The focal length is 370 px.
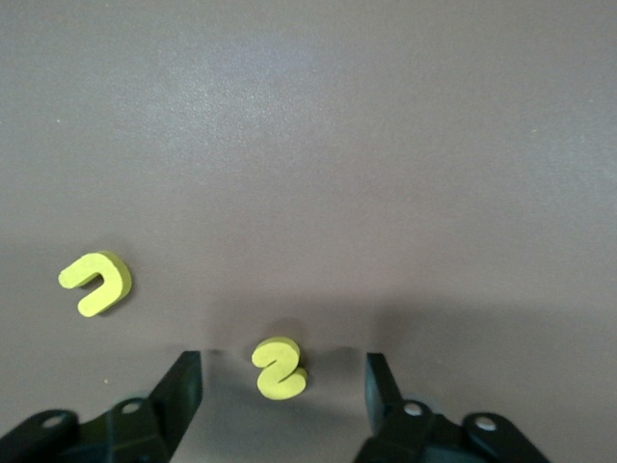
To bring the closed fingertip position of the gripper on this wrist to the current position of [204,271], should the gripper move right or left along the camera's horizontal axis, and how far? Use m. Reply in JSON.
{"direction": "left", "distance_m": 0.035}

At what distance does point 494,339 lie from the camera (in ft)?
0.519

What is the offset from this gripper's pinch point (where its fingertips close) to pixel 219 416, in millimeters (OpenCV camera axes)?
(-30, 22, 1)

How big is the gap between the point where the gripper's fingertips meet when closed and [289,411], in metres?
0.019

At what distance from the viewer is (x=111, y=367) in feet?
0.543

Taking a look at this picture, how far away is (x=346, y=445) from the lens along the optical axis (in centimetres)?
16.3

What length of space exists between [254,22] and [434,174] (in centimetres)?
9.9

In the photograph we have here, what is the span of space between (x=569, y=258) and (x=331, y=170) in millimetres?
107

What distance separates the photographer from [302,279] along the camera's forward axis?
160mm

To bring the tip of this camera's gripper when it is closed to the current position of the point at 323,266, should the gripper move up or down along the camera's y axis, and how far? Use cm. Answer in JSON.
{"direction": "up", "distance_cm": 4.5}

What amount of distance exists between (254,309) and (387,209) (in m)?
0.071

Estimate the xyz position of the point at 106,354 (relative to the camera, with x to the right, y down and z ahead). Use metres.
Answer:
(-0.091, 0.054, 0.165)

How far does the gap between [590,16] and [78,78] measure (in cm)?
21.5

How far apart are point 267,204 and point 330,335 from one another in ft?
0.204

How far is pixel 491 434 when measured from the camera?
0.322ft

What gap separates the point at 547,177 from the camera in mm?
154

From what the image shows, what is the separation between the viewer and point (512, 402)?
15.9 cm

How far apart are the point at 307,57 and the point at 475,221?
99 millimetres

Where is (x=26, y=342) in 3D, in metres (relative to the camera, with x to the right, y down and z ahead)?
(-0.128, 0.049, 0.166)

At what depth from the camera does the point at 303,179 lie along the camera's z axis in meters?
0.158

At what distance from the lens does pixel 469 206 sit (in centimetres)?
15.6

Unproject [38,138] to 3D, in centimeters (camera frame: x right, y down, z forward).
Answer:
(-11.9, -4.1, 16.1)
